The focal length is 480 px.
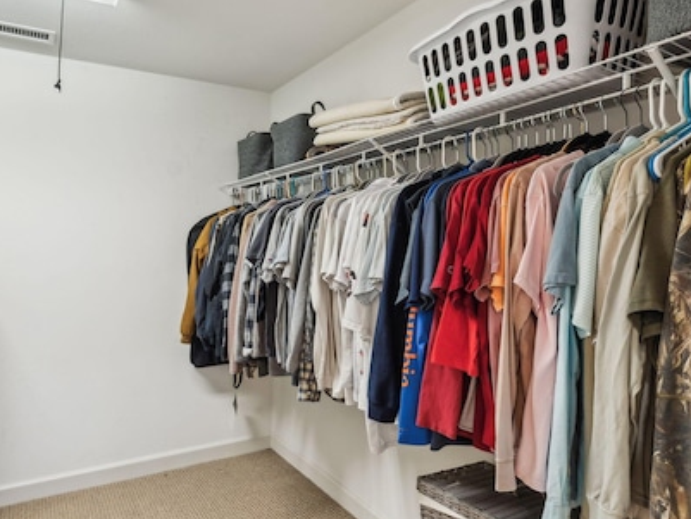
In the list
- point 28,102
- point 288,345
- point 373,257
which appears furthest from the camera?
point 28,102

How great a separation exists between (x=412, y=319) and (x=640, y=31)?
92cm

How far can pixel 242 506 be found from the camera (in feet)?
7.95

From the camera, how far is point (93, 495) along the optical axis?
95.3 inches

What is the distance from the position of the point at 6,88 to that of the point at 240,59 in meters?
1.24

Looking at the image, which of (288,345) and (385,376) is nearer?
(385,376)

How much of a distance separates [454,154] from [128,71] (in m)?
1.90

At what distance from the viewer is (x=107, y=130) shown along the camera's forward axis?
252 cm

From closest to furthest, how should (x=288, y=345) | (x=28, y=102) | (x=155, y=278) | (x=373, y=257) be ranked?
(x=373, y=257), (x=288, y=345), (x=28, y=102), (x=155, y=278)

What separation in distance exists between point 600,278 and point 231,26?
191 cm

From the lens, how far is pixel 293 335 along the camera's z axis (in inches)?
70.6

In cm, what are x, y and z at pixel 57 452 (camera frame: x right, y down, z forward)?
(-155, 104, 241)

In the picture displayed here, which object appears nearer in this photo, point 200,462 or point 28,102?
point 28,102

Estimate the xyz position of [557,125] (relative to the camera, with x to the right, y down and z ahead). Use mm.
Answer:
(638, -419, 1618)

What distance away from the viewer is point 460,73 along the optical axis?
1.46m

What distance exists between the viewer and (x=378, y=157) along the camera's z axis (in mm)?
2073

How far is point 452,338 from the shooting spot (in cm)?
124

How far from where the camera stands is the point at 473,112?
149 cm

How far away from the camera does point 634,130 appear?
1200mm

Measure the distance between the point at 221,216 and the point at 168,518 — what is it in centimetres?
154

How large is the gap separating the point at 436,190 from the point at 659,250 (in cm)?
53

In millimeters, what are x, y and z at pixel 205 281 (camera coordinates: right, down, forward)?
(-715, 113, 2374)

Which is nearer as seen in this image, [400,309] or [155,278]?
[400,309]
